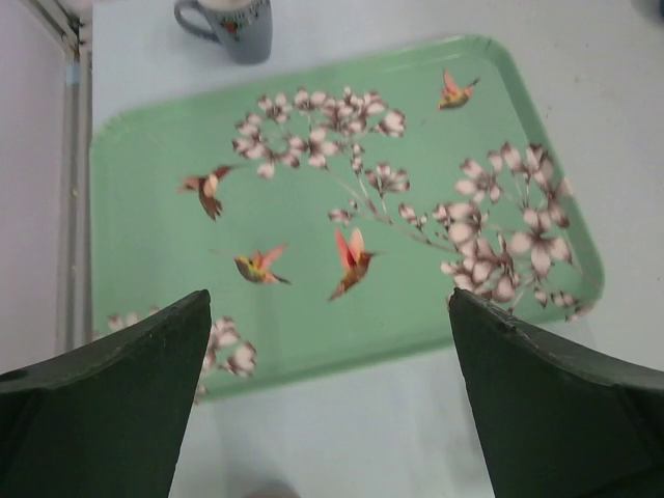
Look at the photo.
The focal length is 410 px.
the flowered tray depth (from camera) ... 394 millimeters
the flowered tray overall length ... 452 millimeters
